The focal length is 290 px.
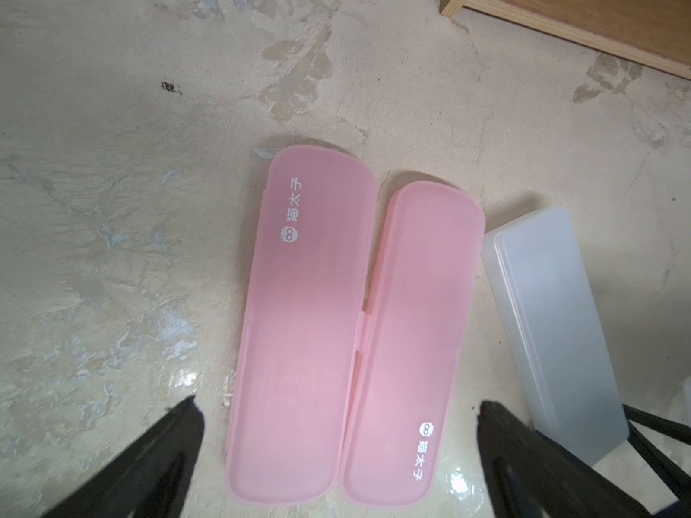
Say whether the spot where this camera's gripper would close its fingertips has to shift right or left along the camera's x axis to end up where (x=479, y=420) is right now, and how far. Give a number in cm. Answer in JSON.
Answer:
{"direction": "right", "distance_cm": 4.6}

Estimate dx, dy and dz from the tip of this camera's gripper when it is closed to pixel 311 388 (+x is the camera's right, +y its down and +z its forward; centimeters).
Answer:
(-2.2, 3.0, 9.3)

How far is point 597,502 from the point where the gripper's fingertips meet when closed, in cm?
6.3

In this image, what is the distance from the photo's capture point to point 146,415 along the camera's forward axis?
18.2 cm

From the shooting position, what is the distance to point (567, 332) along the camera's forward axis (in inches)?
9.53

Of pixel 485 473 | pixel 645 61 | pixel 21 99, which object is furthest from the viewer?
pixel 645 61

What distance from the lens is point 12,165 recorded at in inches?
6.43

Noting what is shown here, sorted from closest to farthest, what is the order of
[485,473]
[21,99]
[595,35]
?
1. [485,473]
2. [21,99]
3. [595,35]

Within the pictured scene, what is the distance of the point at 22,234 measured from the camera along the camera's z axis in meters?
0.165

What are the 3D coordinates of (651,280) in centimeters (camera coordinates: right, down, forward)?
(29.7, 1.9, 28.3)

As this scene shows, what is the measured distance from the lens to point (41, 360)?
169 millimetres

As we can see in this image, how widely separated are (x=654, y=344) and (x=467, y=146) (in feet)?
0.875

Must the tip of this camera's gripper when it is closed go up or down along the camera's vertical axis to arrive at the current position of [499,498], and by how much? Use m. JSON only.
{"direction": "down", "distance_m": 0.018}

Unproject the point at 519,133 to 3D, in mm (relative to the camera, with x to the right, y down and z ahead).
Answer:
(147, -100, 243)

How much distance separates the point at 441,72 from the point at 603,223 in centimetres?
19.9

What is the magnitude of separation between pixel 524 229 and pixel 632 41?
17.5cm

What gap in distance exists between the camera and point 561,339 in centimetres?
24.1

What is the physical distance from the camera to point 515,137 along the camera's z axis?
24.2 centimetres

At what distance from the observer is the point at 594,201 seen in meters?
0.264

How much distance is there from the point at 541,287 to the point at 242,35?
285mm

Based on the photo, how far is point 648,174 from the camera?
0.279 metres

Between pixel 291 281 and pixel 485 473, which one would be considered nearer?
pixel 485 473

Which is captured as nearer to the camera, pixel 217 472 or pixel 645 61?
pixel 217 472

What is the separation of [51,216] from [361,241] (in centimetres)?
18.5

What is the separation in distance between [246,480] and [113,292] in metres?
0.135

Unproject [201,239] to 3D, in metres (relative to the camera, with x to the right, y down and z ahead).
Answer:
(-0.093, -0.012, 0.188)

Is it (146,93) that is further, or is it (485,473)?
(146,93)
